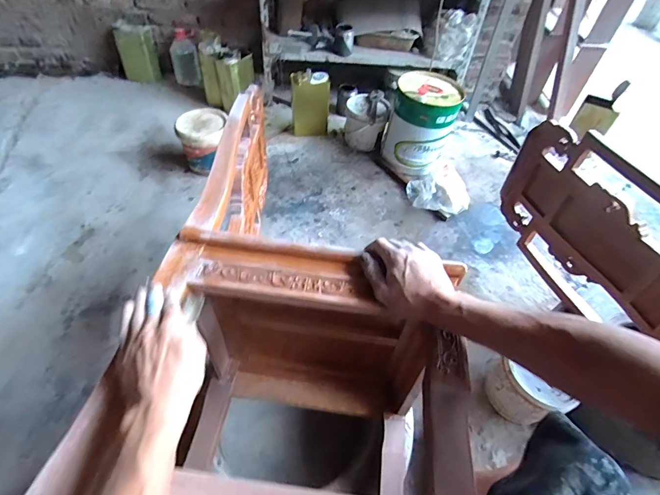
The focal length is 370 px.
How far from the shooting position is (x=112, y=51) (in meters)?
1.88

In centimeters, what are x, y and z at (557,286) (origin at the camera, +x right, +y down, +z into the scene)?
(64.1, 11.1, 105.6)

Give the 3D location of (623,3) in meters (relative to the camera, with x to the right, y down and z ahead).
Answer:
(1.265, -1.050, 1.601)

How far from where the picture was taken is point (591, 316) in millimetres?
1006

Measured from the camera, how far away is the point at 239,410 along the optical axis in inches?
37.39

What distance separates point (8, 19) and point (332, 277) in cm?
221.8

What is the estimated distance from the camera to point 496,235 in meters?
1.41

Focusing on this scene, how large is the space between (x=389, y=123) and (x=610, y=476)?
1.35m

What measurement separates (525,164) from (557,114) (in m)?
1.12

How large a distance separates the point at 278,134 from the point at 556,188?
1.15 m

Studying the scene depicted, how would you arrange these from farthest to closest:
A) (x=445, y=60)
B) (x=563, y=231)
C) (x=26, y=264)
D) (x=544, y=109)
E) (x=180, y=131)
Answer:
(x=544, y=109) > (x=445, y=60) > (x=180, y=131) > (x=26, y=264) > (x=563, y=231)

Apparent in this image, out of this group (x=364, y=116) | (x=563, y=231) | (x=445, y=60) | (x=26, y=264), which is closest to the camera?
(x=563, y=231)

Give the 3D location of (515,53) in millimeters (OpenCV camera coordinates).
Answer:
(912, -955, 1833)

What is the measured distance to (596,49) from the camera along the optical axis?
5.702 ft

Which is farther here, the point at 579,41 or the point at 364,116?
the point at 579,41

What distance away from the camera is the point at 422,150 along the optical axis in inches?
58.77

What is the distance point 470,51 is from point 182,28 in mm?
1371

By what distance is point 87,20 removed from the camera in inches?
69.84

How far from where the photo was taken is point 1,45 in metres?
1.80

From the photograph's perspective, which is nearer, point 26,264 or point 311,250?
point 311,250

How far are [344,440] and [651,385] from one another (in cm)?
69.7

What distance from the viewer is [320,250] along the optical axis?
540mm

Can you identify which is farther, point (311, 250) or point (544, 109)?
point (544, 109)
